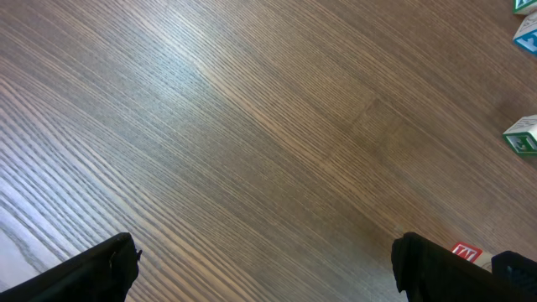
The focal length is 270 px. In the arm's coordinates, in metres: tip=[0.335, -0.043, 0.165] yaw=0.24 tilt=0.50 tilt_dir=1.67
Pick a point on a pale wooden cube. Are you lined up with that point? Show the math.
Pale wooden cube: at (521, 134)
Where the gripper would land: (256, 192)
Error right in the picture ≈ 0.266 m
Error up in the picture ≈ 0.060 m
Picture right, in the arm's axes = (cos(yaw), sin(yaw)) = (cos(0.24), sin(0.24)) = (0.971, 0.238)
Picture up, in the arm's axes = (-sin(yaw), cos(yaw)) = (-0.238, 0.971)
Move = error right × picture right + error up × picture up = 0.266 × (0.971, 0.238) + 0.060 × (-0.238, 0.971) = (0.244, 0.122) m
Target = tip + move = (0.335, -0.043) + (0.244, 0.122) = (0.579, 0.079) m
Length of the move = √(0.244² + 0.122²) = 0.273 m
Lined up (within 0.02 m)? 0.273 ≥ 0.02, so no
